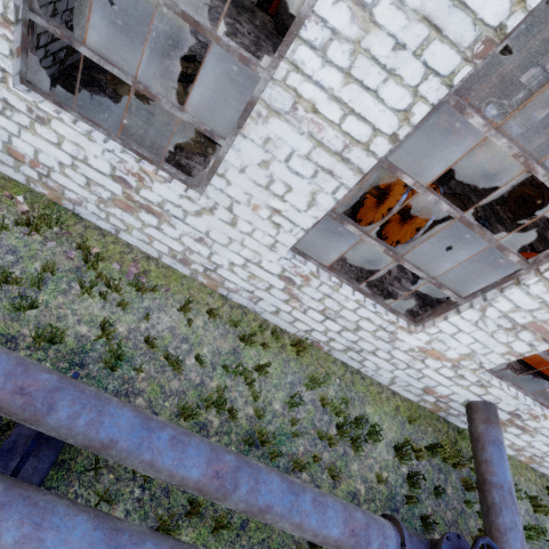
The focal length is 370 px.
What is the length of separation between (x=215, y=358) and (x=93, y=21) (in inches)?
289

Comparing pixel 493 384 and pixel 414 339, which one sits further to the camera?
pixel 493 384

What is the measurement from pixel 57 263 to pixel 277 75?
4.28m

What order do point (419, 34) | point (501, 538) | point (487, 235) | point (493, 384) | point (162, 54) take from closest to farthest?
point (419, 34)
point (487, 235)
point (501, 538)
point (493, 384)
point (162, 54)

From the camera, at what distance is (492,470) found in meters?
7.01

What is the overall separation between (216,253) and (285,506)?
3823 mm

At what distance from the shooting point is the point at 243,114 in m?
4.56

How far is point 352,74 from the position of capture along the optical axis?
12.7 feet

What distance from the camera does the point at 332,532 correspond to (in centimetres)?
466

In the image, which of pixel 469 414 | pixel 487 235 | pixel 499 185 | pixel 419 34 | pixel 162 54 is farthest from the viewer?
pixel 499 185

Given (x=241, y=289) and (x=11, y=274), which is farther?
(x=241, y=289)

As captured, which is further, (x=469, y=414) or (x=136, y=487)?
(x=469, y=414)

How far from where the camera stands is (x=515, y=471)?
9186 mm

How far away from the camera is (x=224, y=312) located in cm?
695

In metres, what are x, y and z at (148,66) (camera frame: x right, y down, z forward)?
(-2.82, -4.63, 7.89)

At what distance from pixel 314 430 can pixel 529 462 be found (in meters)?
6.48

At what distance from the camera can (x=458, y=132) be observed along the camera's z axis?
723 inches

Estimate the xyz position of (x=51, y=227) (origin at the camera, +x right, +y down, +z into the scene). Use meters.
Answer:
(-3.70, -0.78, 5.84)

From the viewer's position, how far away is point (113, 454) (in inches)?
153

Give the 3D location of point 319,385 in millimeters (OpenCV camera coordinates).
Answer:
(834, 2127, 7158)

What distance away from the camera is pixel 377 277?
9.57 m

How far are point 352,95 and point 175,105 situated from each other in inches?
89.5

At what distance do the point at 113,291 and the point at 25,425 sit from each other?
2.58m
